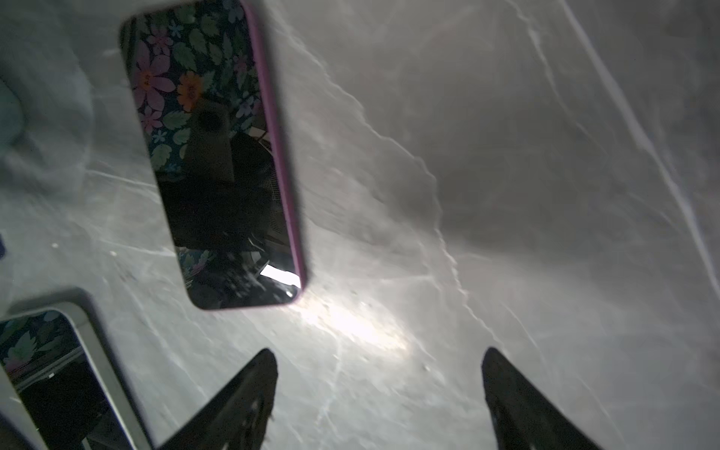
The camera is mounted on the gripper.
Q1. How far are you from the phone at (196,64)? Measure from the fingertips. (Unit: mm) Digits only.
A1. 153

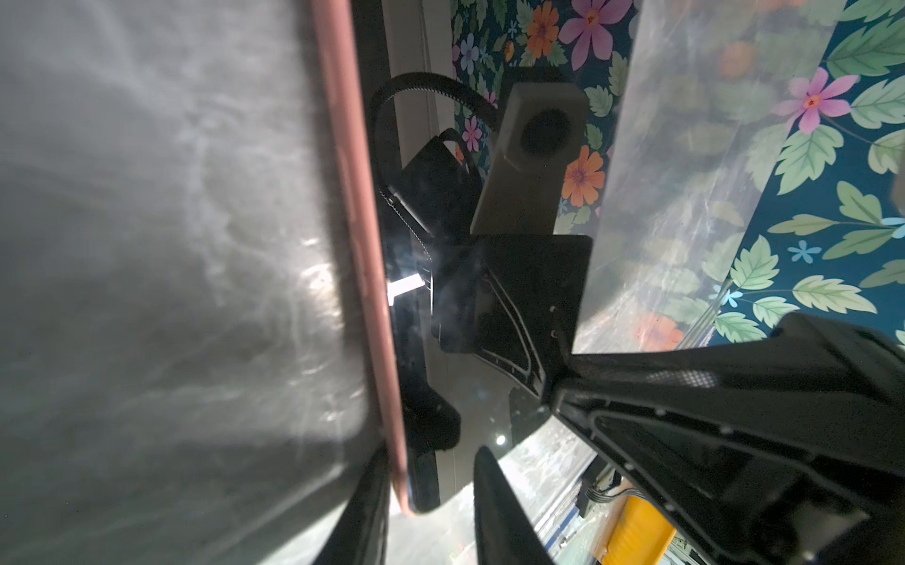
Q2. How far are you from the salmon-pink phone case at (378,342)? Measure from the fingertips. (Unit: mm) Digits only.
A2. 45

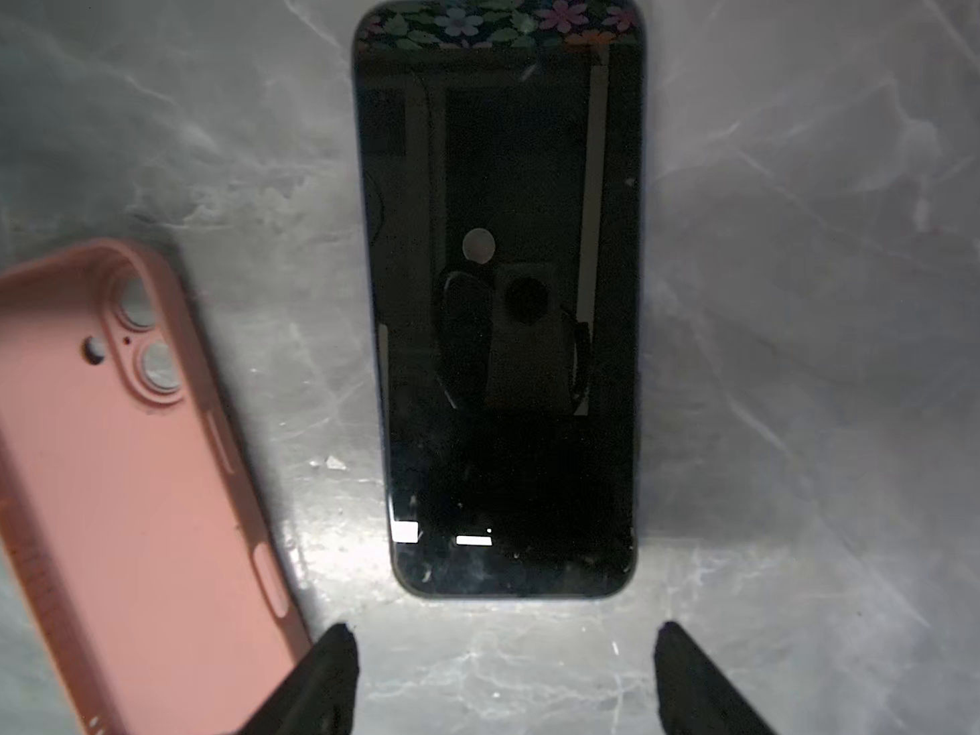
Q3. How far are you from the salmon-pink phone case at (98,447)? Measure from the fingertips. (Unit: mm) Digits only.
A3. 133

